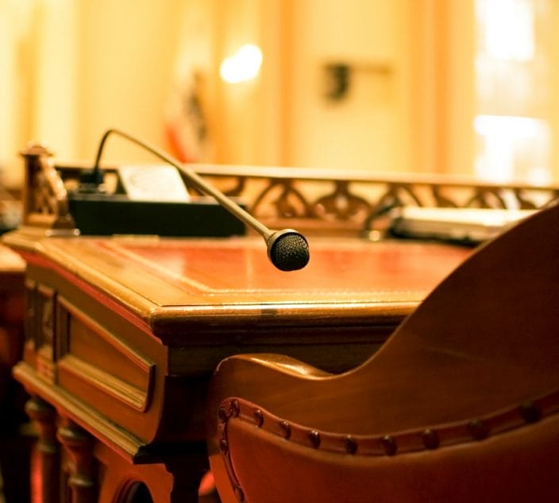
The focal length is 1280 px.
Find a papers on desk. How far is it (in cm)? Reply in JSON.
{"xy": [453, 222], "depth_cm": 250.3}
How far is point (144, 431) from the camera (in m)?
1.670
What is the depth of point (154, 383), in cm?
164.1
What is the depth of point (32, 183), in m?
2.368
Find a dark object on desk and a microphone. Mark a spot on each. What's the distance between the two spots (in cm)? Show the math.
Dark object on desk: at (151, 217), depth ≈ 230.7 cm
Microphone: at (275, 240), depth ≈ 161.0 cm
Gap across the image ≈ 23.1 cm
Depth gap = 230.7 - 161.0 = 69.7 cm
Straight-line distance = √(gap across the image² + depth gap²) = √(23.1² + 69.7²) = 73.4 cm
